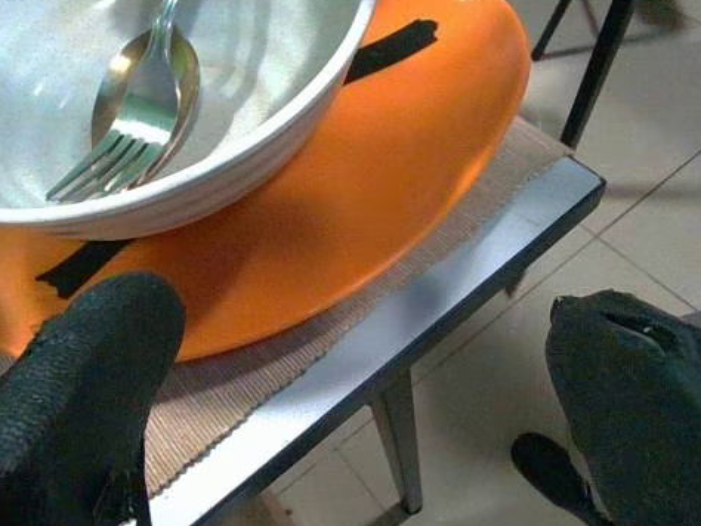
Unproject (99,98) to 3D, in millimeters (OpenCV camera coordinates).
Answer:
(-92, -60, 215)

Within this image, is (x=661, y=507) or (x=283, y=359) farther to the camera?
(x=283, y=359)

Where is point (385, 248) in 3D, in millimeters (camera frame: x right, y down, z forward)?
(11, -4, 191)

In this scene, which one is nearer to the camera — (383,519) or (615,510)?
(615,510)

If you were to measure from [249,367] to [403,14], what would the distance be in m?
0.155

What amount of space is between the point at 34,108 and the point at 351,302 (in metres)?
0.133

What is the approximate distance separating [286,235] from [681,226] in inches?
34.10

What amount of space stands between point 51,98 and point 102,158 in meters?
0.037

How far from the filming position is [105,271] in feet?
0.655

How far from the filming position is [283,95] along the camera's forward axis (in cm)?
20.6

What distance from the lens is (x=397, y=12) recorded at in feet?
0.812

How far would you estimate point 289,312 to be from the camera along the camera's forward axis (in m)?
0.184

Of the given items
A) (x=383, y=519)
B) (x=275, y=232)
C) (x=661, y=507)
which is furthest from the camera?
(x=383, y=519)

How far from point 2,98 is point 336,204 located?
123mm

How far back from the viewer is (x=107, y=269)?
0.656ft

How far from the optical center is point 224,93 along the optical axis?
0.219 metres

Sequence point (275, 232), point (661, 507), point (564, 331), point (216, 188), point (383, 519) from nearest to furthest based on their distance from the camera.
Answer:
point (661, 507), point (564, 331), point (216, 188), point (275, 232), point (383, 519)

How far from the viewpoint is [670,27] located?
1052 millimetres

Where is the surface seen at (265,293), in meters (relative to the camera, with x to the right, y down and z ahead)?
(-0.027, 0.010, 0.191)

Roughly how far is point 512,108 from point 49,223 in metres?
0.144

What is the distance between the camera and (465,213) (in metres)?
0.206

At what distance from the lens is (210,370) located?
191mm

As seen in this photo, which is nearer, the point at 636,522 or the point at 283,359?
the point at 636,522
